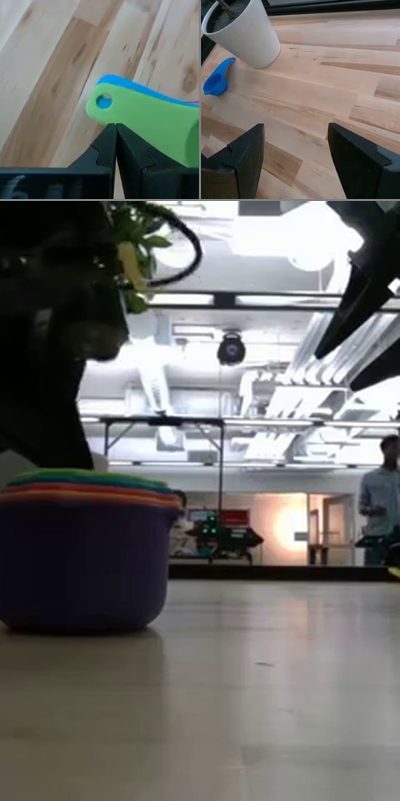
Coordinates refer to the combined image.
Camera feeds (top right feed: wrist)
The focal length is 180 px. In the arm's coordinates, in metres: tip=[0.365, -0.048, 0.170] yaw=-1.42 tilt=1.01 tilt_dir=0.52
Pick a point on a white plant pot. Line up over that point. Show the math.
White plant pot: at (243, 30)
Going straight down, the gripper lands at: (355, 174)
Offset right in the picture ≈ -0.123 m
Offset up in the picture ≈ 0.240 m
Picture right, in the arm's axes = (cos(yaw), sin(yaw)) = (cos(-1.42), sin(-1.42)) = (0.150, -0.989)
Picture up, in the arm's axes = (-sin(yaw), cos(yaw)) = (0.989, 0.150)
Move = offset right × picture right + offset up × picture up = -0.123 × (0.150, -0.989) + 0.240 × (0.989, 0.150) = (0.219, 0.158) m
Goal = tip + move = (0.365, -0.048) + (0.219, 0.158) = (0.584, 0.110) m
Length of the move = √(0.219² + 0.158²) = 0.270 m
Lined up before the move (within 0.02 m)? 0.270 ≥ 0.02, so no
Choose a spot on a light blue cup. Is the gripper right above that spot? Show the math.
Light blue cup: at (217, 78)
Going straight down, the gripper lands at: (355, 174)
Offset right in the picture ≈ -0.283 m
Offset up in the picture ≈ 0.249 m
Picture right, in the arm's axes = (cos(yaw), sin(yaw)) = (cos(-1.42), sin(-1.42)) = (0.150, -0.989)
Picture up, in the arm's axes = (-sin(yaw), cos(yaw)) = (0.989, 0.150)
Move = offset right × picture right + offset up × picture up = -0.283 × (0.150, -0.989) + 0.249 × (0.989, 0.150) = (0.204, 0.317) m
Goal = tip + move = (0.365, -0.048) + (0.204, 0.317) = (0.569, 0.269) m
Length of the move = √(0.204² + 0.317²) = 0.377 m
Lined up (within 0.02 m)? 0.377 ≥ 0.02, so no
